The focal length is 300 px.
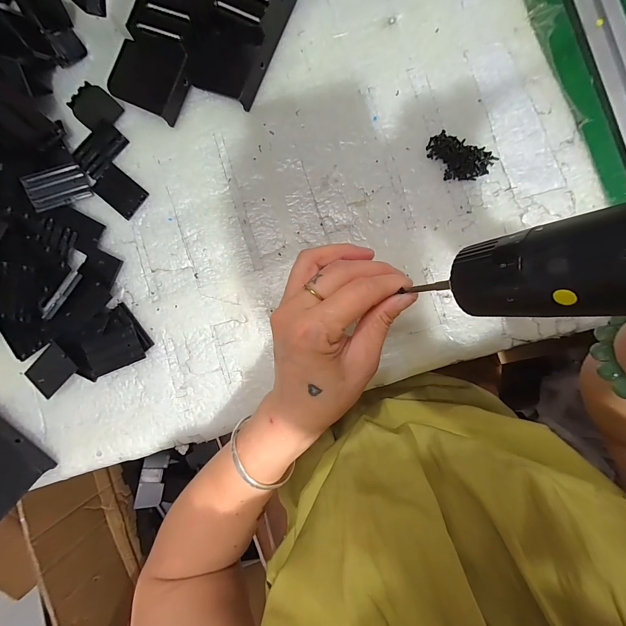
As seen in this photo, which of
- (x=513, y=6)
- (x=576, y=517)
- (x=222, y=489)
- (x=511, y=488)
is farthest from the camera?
(x=513, y=6)

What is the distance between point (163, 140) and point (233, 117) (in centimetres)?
7.6

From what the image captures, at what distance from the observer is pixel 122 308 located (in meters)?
0.31

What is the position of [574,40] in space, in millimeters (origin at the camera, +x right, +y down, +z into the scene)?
(257, -268, 295)

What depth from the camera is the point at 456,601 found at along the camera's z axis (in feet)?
0.46

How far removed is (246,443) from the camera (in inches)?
8.40

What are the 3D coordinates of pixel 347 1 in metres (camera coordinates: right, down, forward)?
(0.035, -0.316, 0.304)

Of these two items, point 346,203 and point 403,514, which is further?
point 346,203

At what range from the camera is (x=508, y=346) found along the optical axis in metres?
0.29

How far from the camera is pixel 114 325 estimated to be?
30.1 cm

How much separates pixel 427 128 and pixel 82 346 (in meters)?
0.40

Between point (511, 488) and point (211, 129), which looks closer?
point (511, 488)

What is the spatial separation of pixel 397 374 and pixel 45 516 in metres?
0.92

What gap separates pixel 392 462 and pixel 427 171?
0.878 feet

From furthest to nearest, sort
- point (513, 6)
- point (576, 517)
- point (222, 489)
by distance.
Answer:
point (513, 6) > point (222, 489) > point (576, 517)

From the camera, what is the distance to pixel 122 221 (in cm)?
31.1

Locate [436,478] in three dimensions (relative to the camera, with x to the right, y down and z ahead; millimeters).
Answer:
(92, 123, 223)

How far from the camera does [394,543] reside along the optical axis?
0.559 ft

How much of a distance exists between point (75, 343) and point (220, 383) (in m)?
0.15

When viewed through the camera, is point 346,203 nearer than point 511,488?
No

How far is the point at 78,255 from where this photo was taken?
31.1 centimetres

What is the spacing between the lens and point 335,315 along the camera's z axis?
161 millimetres

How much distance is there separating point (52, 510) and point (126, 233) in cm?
82.2
